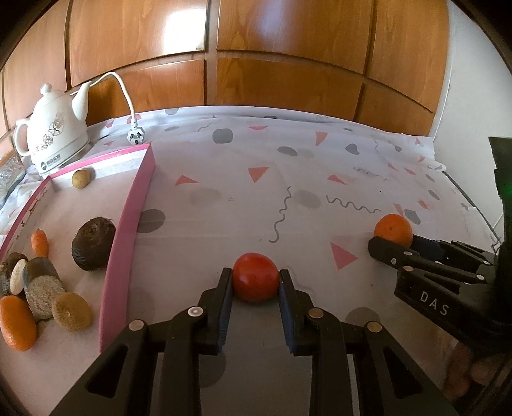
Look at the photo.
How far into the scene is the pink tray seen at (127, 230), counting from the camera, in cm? The pink tray seen at (127, 230) sits about 11.6 cm away.
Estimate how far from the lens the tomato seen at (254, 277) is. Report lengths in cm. Roughly 10.4 cm.
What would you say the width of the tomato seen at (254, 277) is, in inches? Something like 1.0 in.
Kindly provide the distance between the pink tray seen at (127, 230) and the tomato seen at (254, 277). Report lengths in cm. Approximately 9.2 cm.
